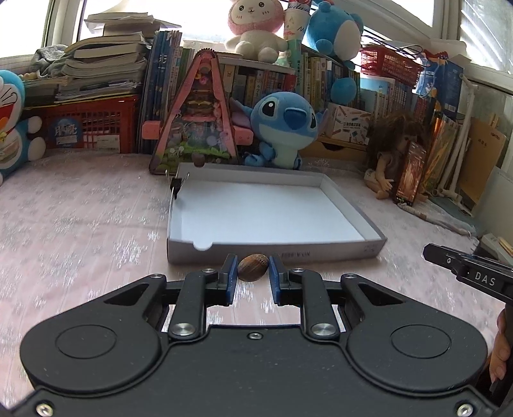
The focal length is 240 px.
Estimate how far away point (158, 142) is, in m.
0.414
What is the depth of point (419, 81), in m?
0.635
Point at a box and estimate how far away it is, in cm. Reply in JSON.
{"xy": [348, 125], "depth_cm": 59.5}
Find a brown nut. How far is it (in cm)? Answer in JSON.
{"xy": [252, 268], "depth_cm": 14.9}
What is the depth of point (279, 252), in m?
0.268
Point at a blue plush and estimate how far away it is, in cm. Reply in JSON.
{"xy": [285, 123], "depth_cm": 44.3}
